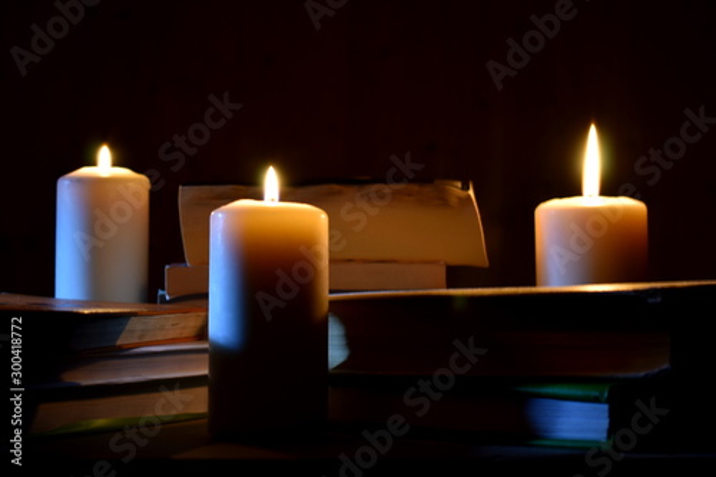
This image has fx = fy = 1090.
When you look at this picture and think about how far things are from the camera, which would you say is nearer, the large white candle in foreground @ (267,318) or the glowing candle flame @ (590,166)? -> the large white candle in foreground
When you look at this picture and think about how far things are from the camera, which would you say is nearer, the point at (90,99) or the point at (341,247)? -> the point at (341,247)
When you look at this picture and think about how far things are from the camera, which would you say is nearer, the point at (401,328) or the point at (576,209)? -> the point at (401,328)
